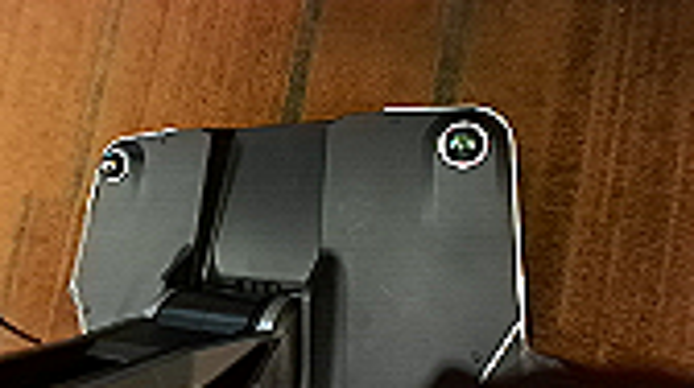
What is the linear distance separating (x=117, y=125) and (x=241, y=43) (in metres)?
0.440

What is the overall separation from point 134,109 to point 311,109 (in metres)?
0.541

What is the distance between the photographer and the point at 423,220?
0.430m

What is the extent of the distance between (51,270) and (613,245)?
4.579 ft

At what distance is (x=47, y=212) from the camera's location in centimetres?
112.0

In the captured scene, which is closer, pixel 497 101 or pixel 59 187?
pixel 497 101

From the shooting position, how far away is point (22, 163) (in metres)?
1.180

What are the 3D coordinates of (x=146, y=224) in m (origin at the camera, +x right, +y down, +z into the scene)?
(-0.300, 0.047, 0.561)

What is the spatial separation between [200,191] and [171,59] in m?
0.618

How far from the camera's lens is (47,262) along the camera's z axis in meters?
1.102

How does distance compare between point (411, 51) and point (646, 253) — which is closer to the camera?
point (646, 253)

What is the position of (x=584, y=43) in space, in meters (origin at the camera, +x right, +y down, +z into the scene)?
(0.419, -0.265, 0.655)

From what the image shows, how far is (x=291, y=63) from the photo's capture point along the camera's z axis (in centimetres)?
85.1

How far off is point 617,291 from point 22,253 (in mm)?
1534

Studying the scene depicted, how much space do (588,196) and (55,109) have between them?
1412 mm

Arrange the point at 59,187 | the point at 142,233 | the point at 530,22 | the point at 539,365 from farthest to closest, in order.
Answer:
the point at 59,187
the point at 530,22
the point at 142,233
the point at 539,365

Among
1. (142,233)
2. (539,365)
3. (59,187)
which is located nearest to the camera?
(539,365)

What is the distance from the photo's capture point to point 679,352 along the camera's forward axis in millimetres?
568

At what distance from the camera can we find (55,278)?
1.083 meters

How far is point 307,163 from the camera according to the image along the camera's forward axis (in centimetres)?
53.6

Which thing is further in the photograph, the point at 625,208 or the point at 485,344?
the point at 625,208

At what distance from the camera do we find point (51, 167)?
3.702 feet

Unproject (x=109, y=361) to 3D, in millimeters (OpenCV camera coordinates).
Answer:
(-192, 136, 302)
